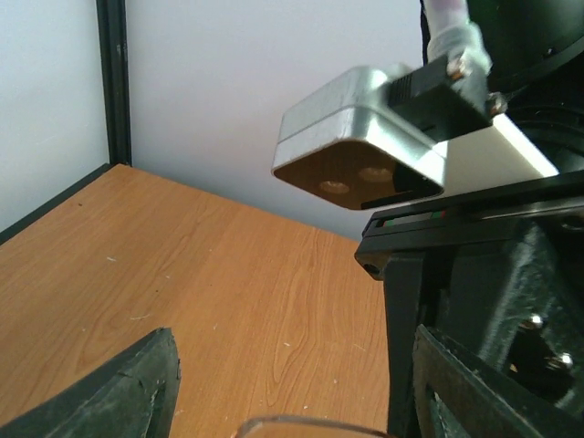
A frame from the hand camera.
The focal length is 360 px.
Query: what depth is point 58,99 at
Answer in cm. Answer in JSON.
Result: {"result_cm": 52.3}
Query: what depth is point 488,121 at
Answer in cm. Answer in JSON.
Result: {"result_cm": 9.0}
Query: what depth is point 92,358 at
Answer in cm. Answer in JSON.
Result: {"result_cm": 36.8}
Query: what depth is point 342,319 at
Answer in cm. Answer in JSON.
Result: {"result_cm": 47.8}
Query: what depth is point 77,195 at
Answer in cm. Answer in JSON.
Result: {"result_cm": 56.0}
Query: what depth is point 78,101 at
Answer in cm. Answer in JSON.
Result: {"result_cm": 56.0}
